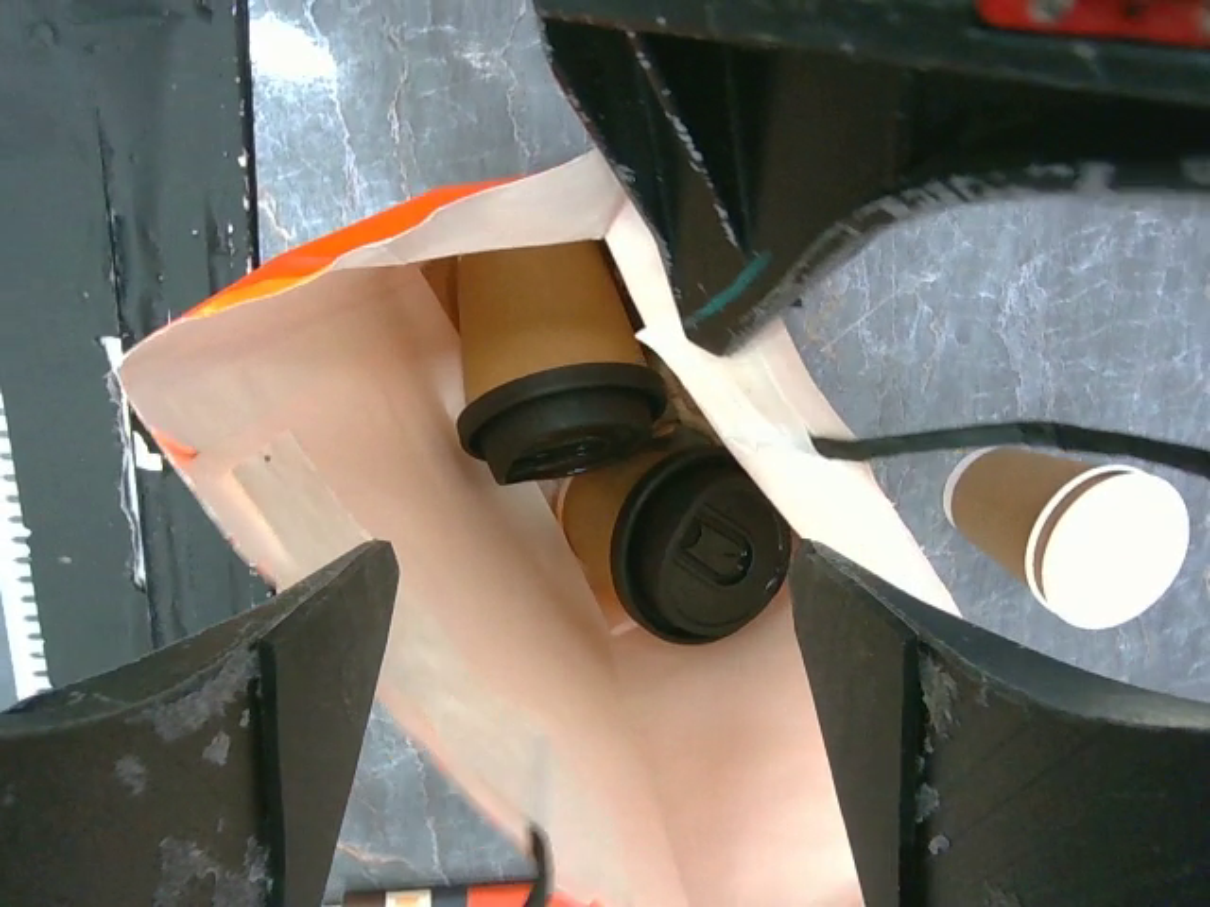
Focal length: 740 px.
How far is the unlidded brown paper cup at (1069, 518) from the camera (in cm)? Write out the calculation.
Physical size: about 7.6 cm
Edge pixels: (1018, 577), (1116, 465)
Apparent size = sqrt((1116 - 1018)^2 + (577 - 465)^2) = 149 px
Depth = focal length * physical size / apparent size = 740 * 7.6 / 149 = 37.7 cm
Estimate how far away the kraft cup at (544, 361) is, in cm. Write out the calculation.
Physical size: about 7.0 cm
Edge pixels: (464, 371), (639, 350)
Apparent size = sqrt((639 - 464)^2 + (371 - 350)^2) = 176 px
Depth = focal length * physical size / apparent size = 740 * 7.0 / 176 = 29.4 cm
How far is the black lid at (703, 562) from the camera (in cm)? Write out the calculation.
Physical size: about 7.9 cm
Edge pixels: (638, 484), (751, 619)
Apparent size = sqrt((751 - 638)^2 + (619 - 484)^2) = 176 px
Depth = focal length * physical size / apparent size = 740 * 7.9 / 176 = 33.2 cm
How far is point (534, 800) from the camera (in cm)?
19.7
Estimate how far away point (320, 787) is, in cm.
10.9
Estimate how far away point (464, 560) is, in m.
0.26
